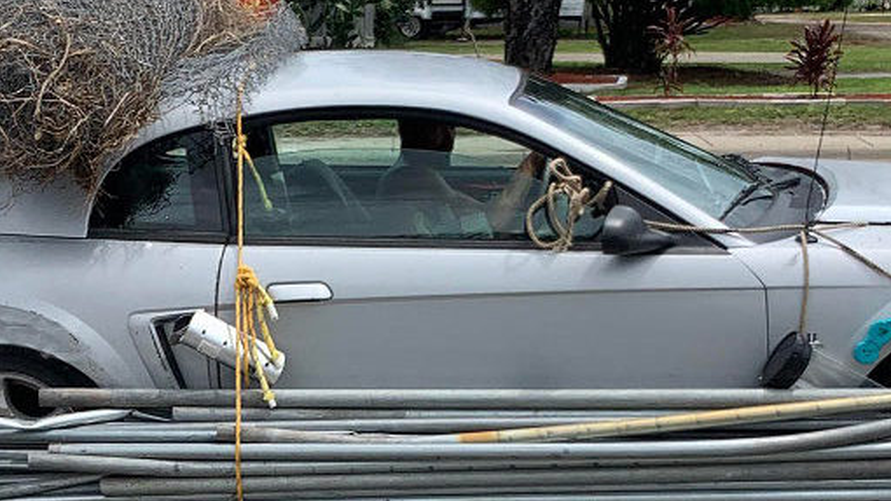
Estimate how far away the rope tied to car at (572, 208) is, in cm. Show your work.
Endpoints: (578, 173), (540, 248)
Real span ~ 24.0 cm
Apparent span = sqrt((578 - 540)**2 + (248 - 173)**2) = 84 px
Focal length ~ 1660 px
Depth = focal length * real span / apparent span = 1660 * 24.0 / 84 = 474.3 cm
